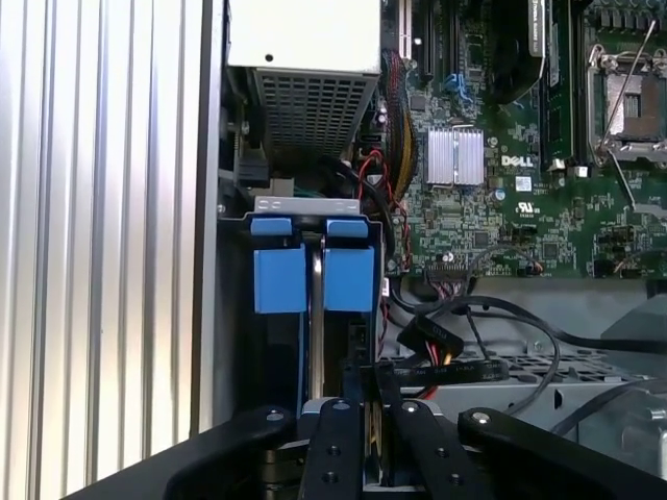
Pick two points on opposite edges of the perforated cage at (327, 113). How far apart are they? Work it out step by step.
Actual size: about 5.0 cm
Edge pixels: (265, 110), (362, 115)
Apparent size = sqrt((362 - 265)^2 + (115 - 110)^2) = 97 px
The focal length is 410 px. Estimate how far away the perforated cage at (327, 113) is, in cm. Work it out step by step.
Distance = focal length * actual size / apparent size = 410 * 5.0 / 97 = 21.1 cm
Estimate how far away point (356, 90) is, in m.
0.185
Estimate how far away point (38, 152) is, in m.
0.304
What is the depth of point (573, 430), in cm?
23.6
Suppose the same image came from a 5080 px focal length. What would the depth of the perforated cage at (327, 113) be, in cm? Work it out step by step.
Distance = focal length * actual size / apparent size = 5080 * 5.0 / 97 = 261.9 cm
